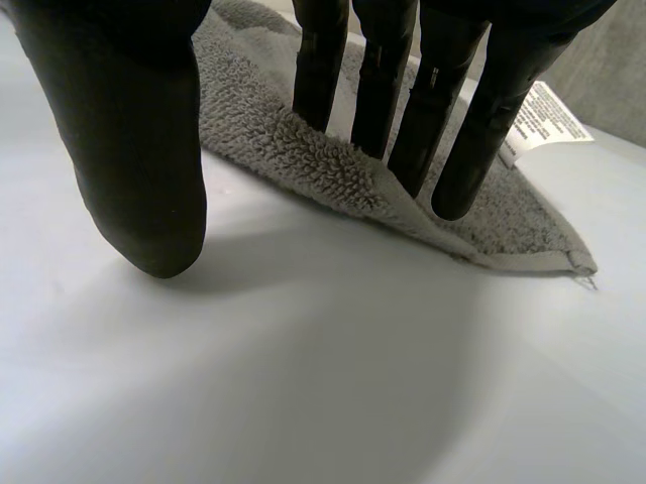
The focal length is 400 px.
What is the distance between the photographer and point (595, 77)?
53.2 centimetres

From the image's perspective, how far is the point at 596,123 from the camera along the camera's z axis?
541mm

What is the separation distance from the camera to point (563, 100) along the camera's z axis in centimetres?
56.4

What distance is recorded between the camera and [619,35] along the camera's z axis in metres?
0.505

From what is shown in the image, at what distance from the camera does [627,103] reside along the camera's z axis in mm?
513

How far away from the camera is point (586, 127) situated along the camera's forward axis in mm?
534
